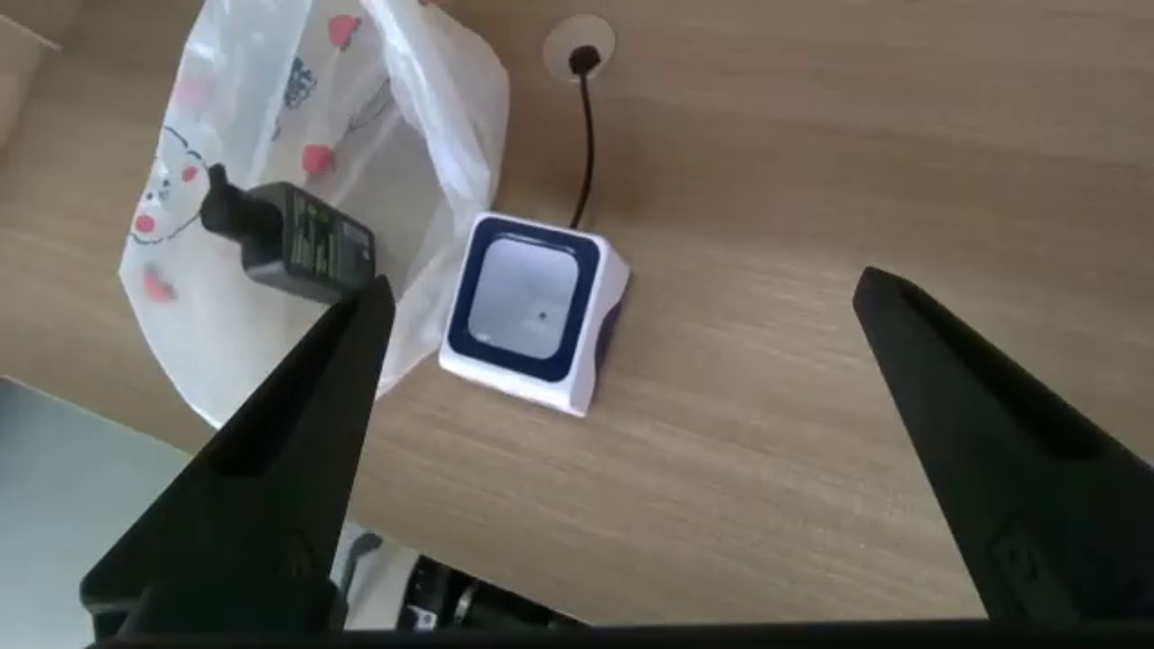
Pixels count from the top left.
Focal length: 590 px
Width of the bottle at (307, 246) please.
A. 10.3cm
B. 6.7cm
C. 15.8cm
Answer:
B. 6.7cm
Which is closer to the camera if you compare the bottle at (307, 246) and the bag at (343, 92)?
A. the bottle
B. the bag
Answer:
A. the bottle
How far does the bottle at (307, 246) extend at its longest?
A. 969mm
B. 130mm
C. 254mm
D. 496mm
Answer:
B. 130mm
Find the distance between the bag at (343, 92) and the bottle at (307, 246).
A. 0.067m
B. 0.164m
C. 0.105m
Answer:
B. 0.164m
